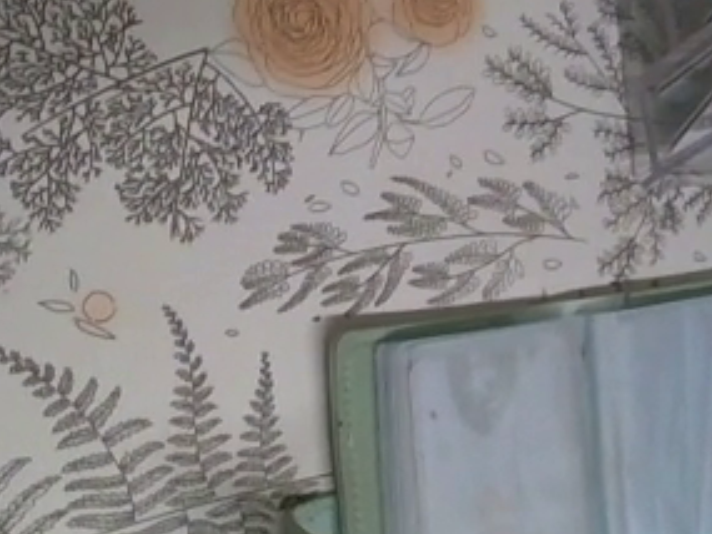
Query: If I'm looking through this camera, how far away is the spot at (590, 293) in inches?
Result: 11.7 inches
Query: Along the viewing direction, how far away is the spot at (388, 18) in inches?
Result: 10.3 inches
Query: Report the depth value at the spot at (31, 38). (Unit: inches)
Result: 8.6 inches
